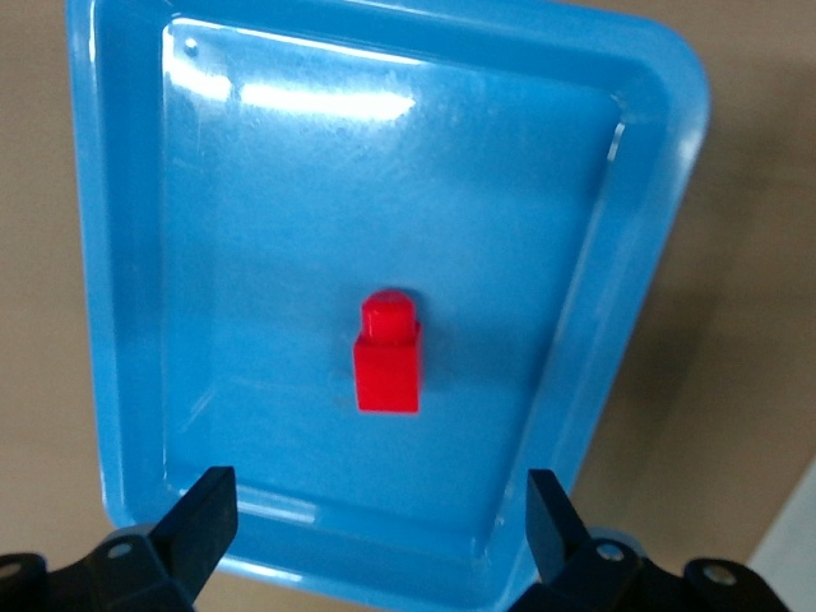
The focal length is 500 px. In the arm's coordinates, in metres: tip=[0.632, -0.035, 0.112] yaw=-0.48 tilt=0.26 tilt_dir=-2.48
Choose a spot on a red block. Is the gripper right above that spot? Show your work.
Red block: pixel (389, 343)
Spot straight below the gripper: (409, 382)
Error right in the image ≈ -0.010 m
Error up in the image ≈ 0.020 m
Image right, in the arm's axes = (cos(yaw), sin(yaw)) = (cos(-0.48), sin(-0.48)) = (0.887, -0.462)
Image up, in the arm's axes = (-sin(yaw), cos(yaw)) = (0.462, 0.887)
Move = error right × image right + error up × image up = -0.010 × (0.887, -0.462) + 0.020 × (0.462, 0.887) = (0.000, 0.022) m
Goal = tip + move = (0.632, -0.035) + (0.000, 0.022) = (0.632, -0.013) m
Distance to move = √(0.000² + 0.022²) = 0.022 m
Lined up (within 0.02 m)? 0.022 ≥ 0.02, so no
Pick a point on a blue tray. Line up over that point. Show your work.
Blue tray: pixel (293, 158)
Spot straight below the gripper: (409, 382)
Error right in the image ≈ -0.058 m
Error up in the image ≈ 0.106 m
Image right, in the arm's axes = (cos(yaw), sin(yaw)) = (cos(-0.48), sin(-0.48)) = (0.887, -0.462)
Image up, in the arm's axes = (-sin(yaw), cos(yaw)) = (0.462, 0.887)
Move = error right × image right + error up × image up = -0.058 × (0.887, -0.462) + 0.106 × (0.462, 0.887) = (-0.002, 0.121) m
Goal = tip + move = (0.632, -0.035) + (-0.002, 0.121) = (0.630, 0.086) m
Distance to move = √((-0.002)² + 0.121²) = 0.121 m
Lined up before moving (within 0.02 m)? 0.121 ≥ 0.02, so no
